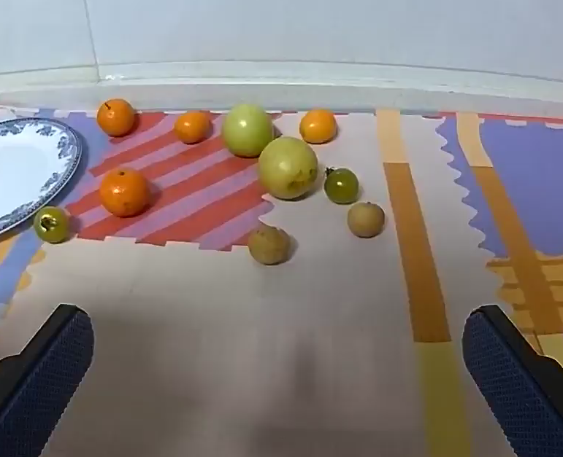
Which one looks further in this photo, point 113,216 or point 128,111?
point 128,111

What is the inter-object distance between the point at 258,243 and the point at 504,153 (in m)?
0.280

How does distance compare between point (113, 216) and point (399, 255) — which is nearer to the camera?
point (399, 255)

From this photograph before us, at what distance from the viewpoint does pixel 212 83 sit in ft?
1.483

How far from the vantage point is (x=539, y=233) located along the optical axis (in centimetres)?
33.5

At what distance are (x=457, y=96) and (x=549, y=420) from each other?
43.1 centimetres

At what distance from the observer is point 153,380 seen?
252mm

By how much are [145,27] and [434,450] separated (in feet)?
1.491

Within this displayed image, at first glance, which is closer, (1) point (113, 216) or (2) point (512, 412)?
(2) point (512, 412)

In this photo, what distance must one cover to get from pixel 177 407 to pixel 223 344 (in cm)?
5.1

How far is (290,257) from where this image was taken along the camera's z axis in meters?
0.327

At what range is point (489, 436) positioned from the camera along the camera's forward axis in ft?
0.713

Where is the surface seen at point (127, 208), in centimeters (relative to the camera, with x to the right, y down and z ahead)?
(-12.4, -1.5, 34.8)

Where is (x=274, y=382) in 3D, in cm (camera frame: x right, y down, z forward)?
(-0.4, 9.0, 25.3)

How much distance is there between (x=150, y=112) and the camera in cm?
47.5

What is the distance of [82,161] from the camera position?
421 millimetres

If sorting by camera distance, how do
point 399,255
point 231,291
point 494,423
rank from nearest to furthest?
point 494,423
point 231,291
point 399,255

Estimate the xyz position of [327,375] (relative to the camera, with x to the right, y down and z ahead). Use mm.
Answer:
(27, 87, 255)

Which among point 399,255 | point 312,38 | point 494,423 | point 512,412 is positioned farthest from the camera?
point 312,38

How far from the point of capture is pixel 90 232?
34.5 cm

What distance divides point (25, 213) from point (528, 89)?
1.720 ft

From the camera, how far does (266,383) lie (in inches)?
9.92

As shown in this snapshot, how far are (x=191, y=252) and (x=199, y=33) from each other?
0.787ft
